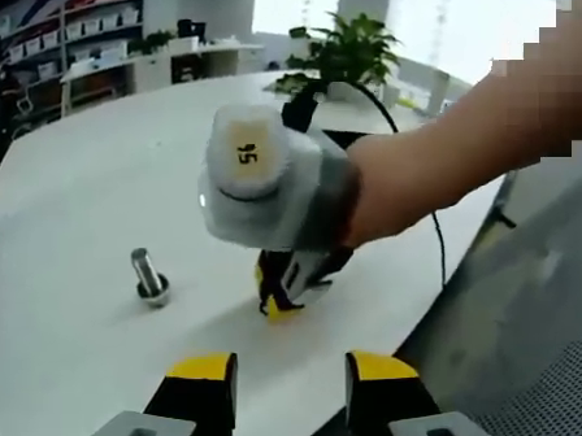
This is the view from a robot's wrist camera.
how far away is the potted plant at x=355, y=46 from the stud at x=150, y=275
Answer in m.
~0.94 m
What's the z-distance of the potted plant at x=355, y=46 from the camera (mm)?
~809 mm
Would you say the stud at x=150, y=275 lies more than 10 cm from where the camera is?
Yes
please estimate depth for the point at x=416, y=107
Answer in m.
~1.06 m
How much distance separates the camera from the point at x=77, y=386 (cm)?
~17 cm
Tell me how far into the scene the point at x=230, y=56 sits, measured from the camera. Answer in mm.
~2756 mm
